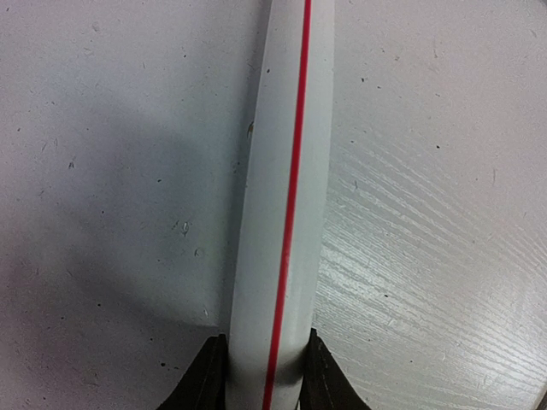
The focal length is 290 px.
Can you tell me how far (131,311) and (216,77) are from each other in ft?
0.307

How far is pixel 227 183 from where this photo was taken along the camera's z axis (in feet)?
0.330

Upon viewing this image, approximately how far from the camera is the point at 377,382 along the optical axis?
0.097 metres

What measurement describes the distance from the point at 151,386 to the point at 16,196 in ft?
0.318

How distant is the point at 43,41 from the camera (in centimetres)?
10.0

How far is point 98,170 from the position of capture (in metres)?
0.097

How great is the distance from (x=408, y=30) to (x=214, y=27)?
93 mm

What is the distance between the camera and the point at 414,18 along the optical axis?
11.6cm

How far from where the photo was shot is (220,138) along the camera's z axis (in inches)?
4.01

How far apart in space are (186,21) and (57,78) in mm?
63

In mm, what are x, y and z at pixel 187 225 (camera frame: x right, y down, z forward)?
(-27, 9, 98)

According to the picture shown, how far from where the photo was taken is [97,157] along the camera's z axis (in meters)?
0.098

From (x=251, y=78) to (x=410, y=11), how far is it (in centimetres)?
9.6

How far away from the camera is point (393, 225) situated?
4.08 inches

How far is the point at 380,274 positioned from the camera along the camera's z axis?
101 mm

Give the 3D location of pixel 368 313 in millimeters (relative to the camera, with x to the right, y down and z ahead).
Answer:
(39, 43, 99)

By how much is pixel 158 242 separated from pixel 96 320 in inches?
1.64

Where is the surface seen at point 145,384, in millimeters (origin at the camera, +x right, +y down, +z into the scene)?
(-47, 72, 91)
